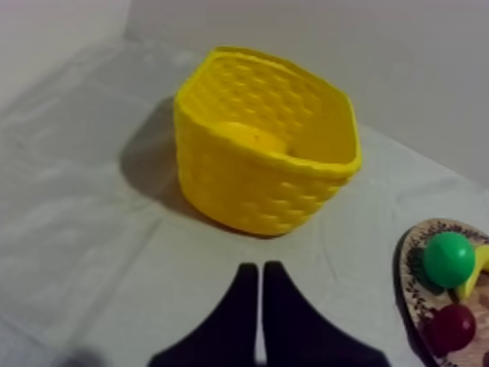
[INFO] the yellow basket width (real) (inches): 6.7
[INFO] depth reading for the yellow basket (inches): 12.9
